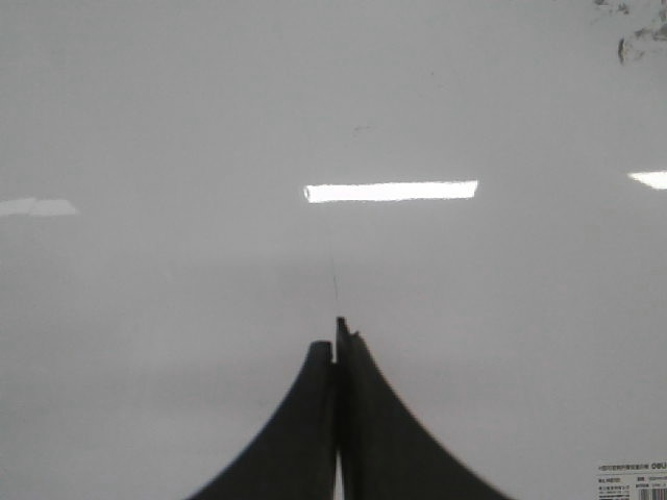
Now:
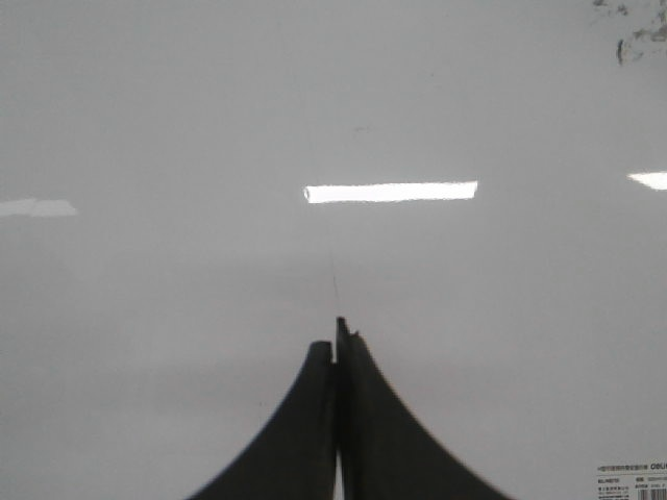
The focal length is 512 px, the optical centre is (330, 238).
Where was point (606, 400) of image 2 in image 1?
[606, 400]
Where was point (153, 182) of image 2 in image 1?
[153, 182]
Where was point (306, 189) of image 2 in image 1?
[306, 188]
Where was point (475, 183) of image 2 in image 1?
[475, 183]
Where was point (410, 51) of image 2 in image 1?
[410, 50]
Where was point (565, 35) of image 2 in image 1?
[566, 34]
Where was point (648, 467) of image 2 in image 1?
[649, 466]
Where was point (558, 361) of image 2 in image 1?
[558, 362]
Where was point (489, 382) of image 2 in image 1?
[489, 382]
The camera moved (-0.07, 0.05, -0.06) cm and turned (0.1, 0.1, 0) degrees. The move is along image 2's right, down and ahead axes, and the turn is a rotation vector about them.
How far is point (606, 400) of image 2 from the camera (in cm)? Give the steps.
Same point in image 1: (606, 400)
Lens distortion: small
With the camera's turn undone = (606, 400) rotated by (-0.1, -0.1, 0) degrees = (605, 401)
Parallax in x = 605 - 606 = -1 px, too small to triangulate
Depth by eye ≈ 29.4 cm
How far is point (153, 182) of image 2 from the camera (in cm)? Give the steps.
Same point in image 1: (153, 182)
Lens distortion: small
With the camera's turn undone = (153, 182) rotated by (-0.1, -0.1, 0) degrees = (152, 183)
Parallax in x = 152 - 153 = -1 px, too small to triangulate
Depth by eye ≈ 31.9 cm
